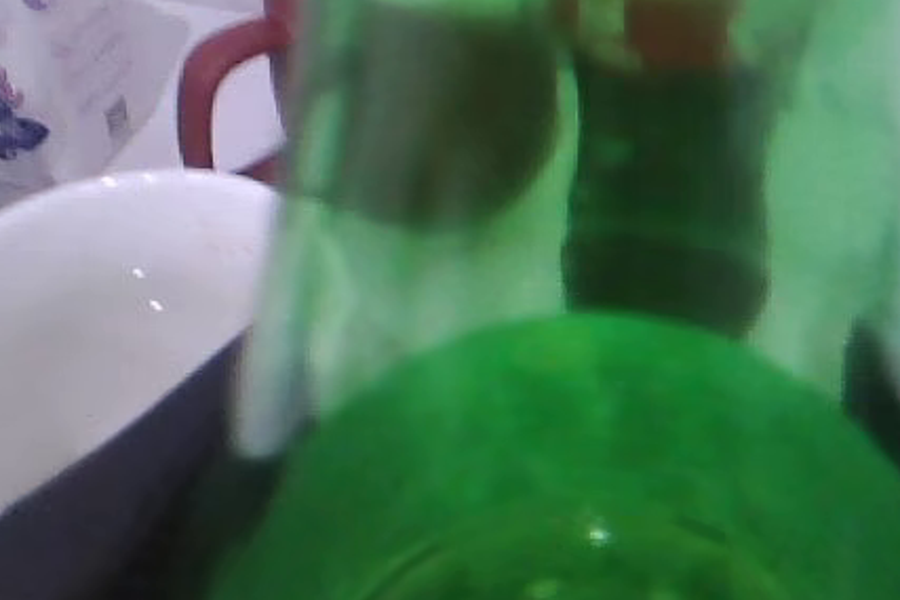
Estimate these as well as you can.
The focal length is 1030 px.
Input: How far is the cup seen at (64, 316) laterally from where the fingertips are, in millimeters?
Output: Left 104 mm
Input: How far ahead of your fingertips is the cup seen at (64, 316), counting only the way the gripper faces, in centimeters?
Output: 8.4 cm
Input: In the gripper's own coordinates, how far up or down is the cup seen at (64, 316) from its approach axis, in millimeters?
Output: Down 41 mm
